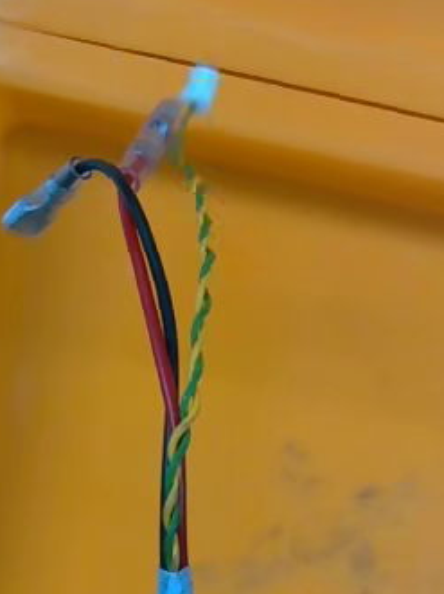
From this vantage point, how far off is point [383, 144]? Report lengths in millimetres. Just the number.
196
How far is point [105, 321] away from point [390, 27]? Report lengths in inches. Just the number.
5.6
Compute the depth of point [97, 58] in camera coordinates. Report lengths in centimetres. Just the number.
19.2
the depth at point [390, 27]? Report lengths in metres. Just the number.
0.254
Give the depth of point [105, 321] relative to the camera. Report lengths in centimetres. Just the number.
26.7
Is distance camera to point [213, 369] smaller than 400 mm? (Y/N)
Y
